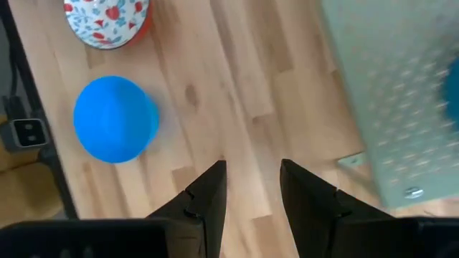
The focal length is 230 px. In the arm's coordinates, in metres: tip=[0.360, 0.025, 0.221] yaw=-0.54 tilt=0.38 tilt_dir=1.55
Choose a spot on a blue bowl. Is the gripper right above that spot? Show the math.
Blue bowl: at (115, 112)
Spot straight below the gripper: (272, 138)
Error right in the image ≈ -0.241 m
Error up in the image ≈ 0.038 m
Image right, in the arm's axes = (cos(yaw), sin(yaw)) = (cos(-0.54), sin(-0.54)) = (0.858, -0.514)
Image up, in the arm's axes = (-sin(yaw), cos(yaw)) = (0.514, 0.858)
Move = error right · image right + error up · image up = -0.241 · (0.858, -0.514) + 0.038 · (0.514, 0.858) = (-0.187, 0.156) m
New position = tip + move = (0.360, 0.025) + (-0.187, 0.156) = (0.173, 0.181) m
Length of the move = √((-0.187)² + 0.156²) = 0.244 m
Lined up (within 0.02 m)? 0.244 ≥ 0.02, so no
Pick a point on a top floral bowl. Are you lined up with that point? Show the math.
Top floral bowl: at (105, 21)
Spot straight below the gripper: (272, 138)
Error right in the image ≈ -0.244 m
Error up in the image ≈ 0.172 m
Image right, in the arm's axes = (cos(yaw), sin(yaw)) = (cos(-0.54), sin(-0.54)) = (0.858, -0.514)
Image up, in the arm's axes = (-sin(yaw), cos(yaw)) = (0.514, 0.858)
Move = error right · image right + error up · image up = -0.244 · (0.858, -0.514) + 0.172 · (0.514, 0.858) = (-0.121, 0.273) m
New position = tip + move = (0.360, 0.025) + (-0.121, 0.273) = (0.239, 0.298) m
Length of the move = √((-0.121)² + 0.273²) = 0.299 m
Lined up (within 0.02 m)? 0.299 ≥ 0.02, so no
